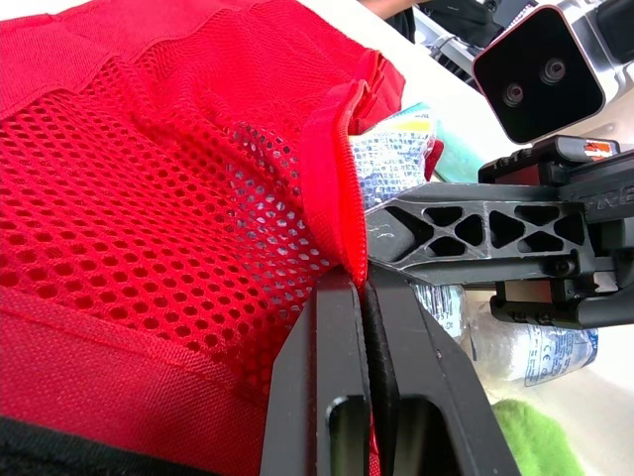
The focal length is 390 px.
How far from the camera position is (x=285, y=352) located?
6.5cm

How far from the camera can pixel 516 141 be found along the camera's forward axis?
0.455 feet

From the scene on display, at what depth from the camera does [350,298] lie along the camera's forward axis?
0.241 ft

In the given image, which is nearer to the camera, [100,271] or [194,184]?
[100,271]

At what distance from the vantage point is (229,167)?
0.435 feet

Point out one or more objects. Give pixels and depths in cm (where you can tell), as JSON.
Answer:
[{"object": "red mesh pouch", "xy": [149, 188]}, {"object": "crinkly packet", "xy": [391, 161], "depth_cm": 10.7}]

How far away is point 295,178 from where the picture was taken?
126 mm

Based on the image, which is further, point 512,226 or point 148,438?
point 512,226

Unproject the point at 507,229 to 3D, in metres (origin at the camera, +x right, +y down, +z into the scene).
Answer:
(0.052, -0.003, 0.106)

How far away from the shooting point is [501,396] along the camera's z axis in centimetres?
15.3

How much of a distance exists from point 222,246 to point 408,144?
0.061 metres

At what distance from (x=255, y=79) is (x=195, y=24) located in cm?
4.5

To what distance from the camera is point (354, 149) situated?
0.348 feet

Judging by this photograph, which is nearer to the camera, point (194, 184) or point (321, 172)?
point (321, 172)

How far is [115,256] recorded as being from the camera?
0.090 metres

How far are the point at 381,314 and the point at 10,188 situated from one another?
0.092m

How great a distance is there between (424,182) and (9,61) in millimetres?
141

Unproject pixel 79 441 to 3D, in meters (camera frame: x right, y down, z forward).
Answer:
(-0.043, 0.036, 0.069)
